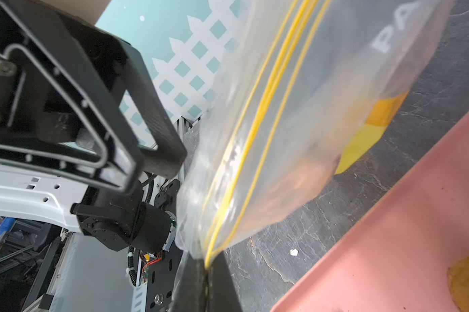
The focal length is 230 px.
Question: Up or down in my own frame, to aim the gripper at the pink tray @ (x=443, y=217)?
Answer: Go down.

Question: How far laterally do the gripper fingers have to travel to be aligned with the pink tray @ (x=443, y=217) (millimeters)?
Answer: 166mm to the right or so.

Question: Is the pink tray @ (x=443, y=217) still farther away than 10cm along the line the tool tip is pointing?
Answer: No

